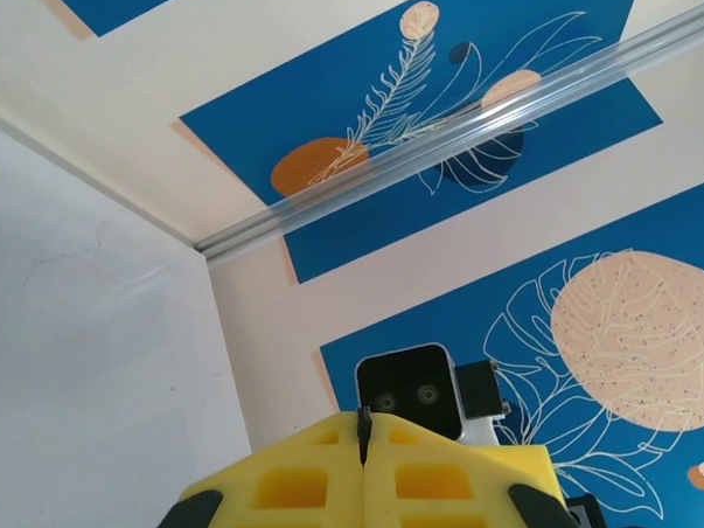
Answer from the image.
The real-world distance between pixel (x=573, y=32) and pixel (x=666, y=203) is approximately 0.28 m.
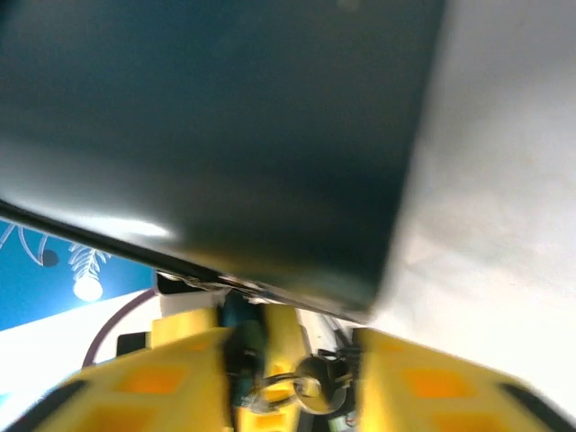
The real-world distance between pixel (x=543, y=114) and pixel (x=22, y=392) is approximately 0.96 m.
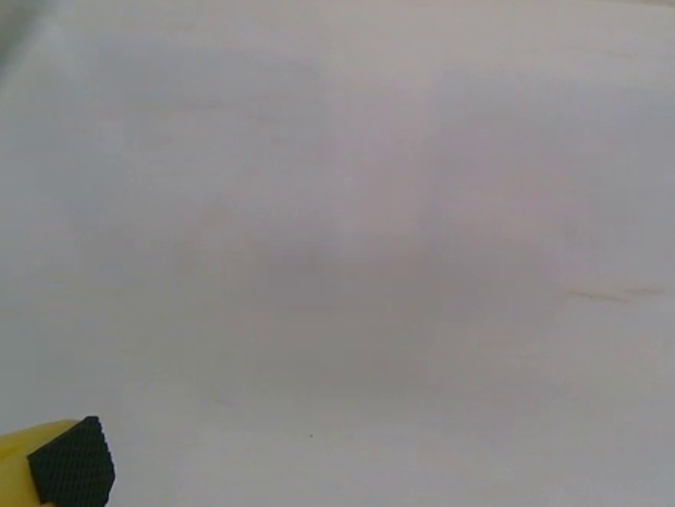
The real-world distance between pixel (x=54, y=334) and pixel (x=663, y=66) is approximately 0.46 m.
